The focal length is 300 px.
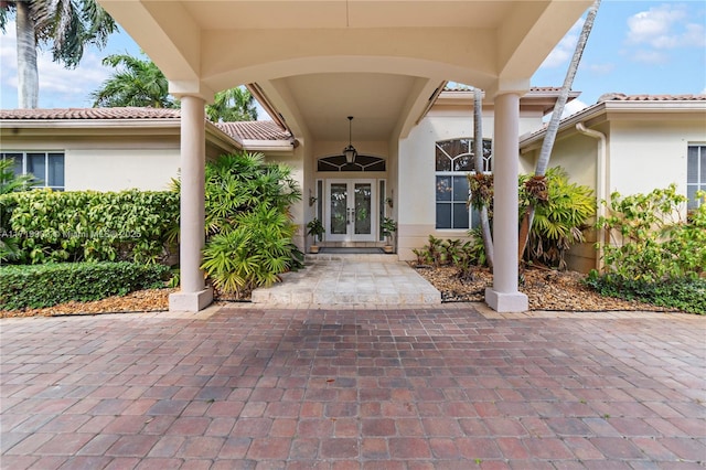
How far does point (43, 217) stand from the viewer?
4.60m

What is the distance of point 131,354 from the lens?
284 centimetres

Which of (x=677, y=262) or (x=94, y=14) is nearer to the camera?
(x=677, y=262)

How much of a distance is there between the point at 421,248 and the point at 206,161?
5.34m

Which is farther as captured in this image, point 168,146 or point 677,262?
point 168,146

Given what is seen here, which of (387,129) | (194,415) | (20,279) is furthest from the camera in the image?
(387,129)

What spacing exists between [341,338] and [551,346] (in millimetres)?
2144

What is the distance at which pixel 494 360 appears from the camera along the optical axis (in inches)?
108

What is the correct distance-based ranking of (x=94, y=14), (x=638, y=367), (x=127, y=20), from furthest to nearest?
1. (x=94, y=14)
2. (x=127, y=20)
3. (x=638, y=367)

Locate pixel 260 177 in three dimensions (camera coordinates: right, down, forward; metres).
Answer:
(-1.75, -1.10, 5.64)

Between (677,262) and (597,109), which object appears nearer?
(677,262)

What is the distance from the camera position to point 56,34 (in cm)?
1109

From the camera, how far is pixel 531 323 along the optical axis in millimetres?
3635

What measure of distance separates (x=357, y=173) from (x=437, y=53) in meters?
5.80

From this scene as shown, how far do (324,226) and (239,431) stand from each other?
8.02 metres

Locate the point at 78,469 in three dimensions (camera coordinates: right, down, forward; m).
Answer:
(-1.43, 1.22, 1.55)

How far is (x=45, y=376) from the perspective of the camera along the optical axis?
2447 mm

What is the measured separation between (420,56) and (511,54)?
107 centimetres

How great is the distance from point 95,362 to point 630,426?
418 centimetres

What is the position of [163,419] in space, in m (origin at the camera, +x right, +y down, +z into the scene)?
(-1.23, 1.20, 1.93)

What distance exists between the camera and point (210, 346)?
9.86 feet

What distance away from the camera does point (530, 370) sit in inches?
101

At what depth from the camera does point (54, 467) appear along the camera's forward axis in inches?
61.4
